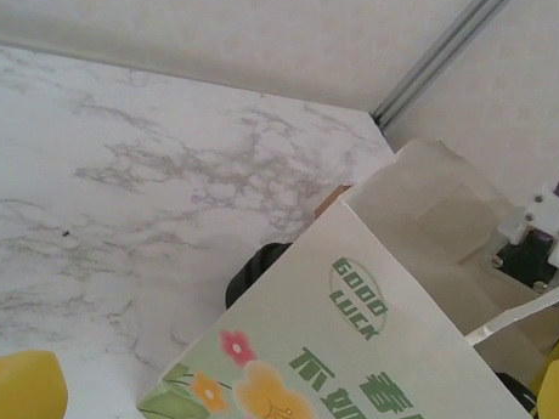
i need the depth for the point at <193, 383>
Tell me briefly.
Around 291 millimetres.

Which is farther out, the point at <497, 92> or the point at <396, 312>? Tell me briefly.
The point at <497, 92> is further.

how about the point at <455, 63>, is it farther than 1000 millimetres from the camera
no

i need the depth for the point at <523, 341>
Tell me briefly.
Estimated at 271 millimetres.

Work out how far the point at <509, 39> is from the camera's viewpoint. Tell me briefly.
757 millimetres from the camera.

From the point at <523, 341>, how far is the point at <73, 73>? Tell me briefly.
approx 507 millimetres

